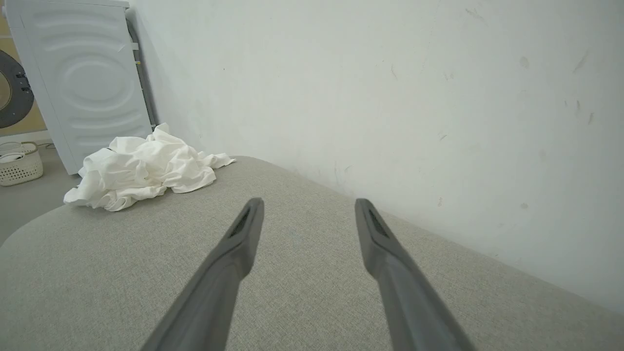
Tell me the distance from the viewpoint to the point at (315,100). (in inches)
Its depth is about 23.5 inches.
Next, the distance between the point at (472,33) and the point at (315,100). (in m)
~0.340 metres
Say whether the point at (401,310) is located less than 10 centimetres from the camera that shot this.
yes
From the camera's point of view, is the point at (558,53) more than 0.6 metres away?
no
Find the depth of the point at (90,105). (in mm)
The camera is 1172 millimetres from the point at (90,105).
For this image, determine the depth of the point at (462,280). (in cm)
About 28.0 centimetres.
